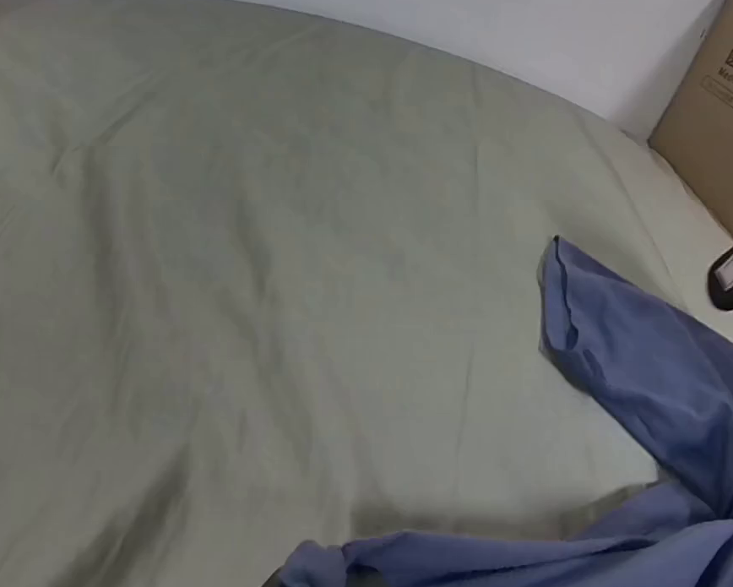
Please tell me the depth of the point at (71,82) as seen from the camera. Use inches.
14.0 inches
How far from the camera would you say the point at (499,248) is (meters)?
0.328 meters
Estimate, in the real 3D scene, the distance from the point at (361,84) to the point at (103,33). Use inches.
12.8 inches
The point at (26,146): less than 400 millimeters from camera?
yes
